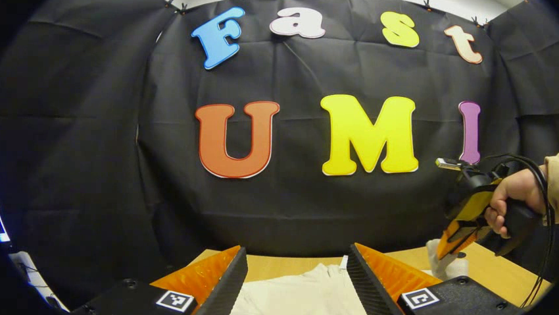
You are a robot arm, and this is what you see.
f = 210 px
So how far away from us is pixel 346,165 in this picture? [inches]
25 inches
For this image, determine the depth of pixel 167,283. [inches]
3 inches
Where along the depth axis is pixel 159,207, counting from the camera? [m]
0.74 metres
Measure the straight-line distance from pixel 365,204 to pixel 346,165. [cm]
16 centimetres
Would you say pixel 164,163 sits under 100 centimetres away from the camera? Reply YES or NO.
YES
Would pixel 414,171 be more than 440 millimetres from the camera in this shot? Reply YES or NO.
YES
